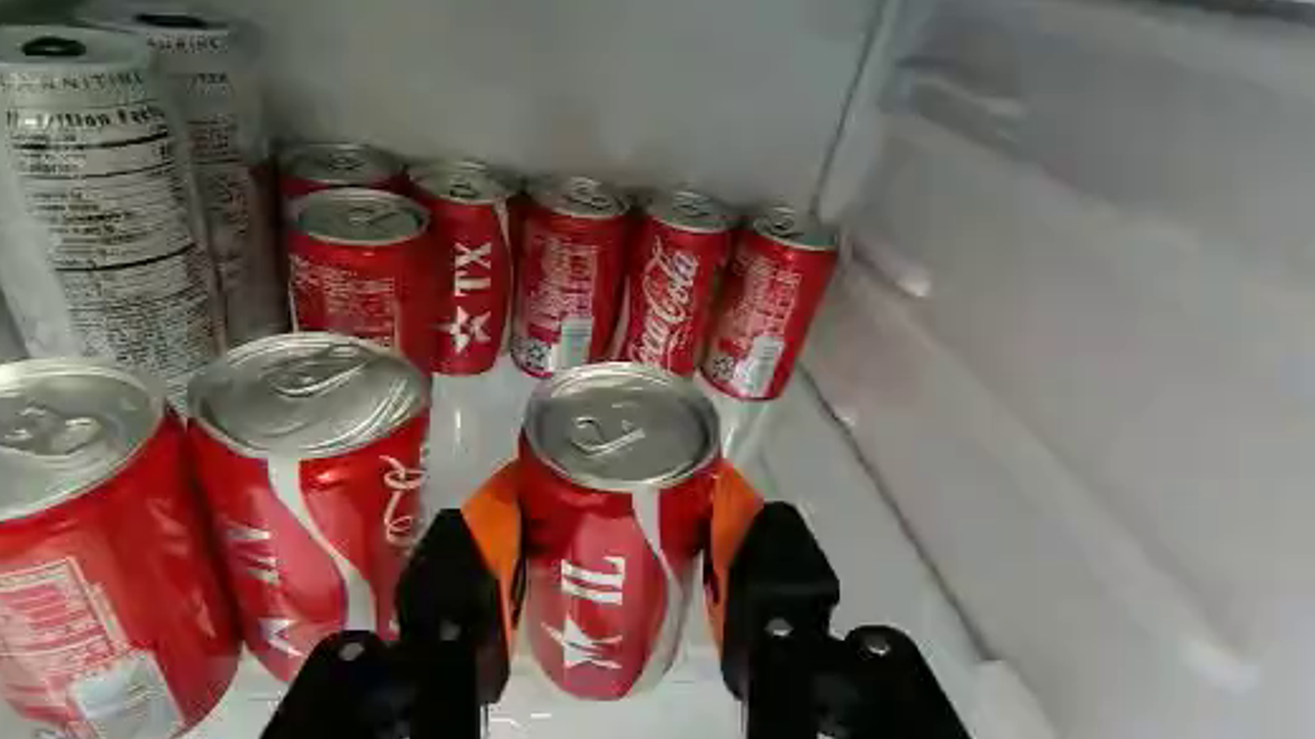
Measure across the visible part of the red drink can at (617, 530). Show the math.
Physical size ≈ 4.5 cm
Opposite edges: (524, 530), (706, 530)
Apparent size = 706 - 524 = 182 px
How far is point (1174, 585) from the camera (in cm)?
18.2
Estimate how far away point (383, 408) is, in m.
0.15
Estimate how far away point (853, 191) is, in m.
0.35
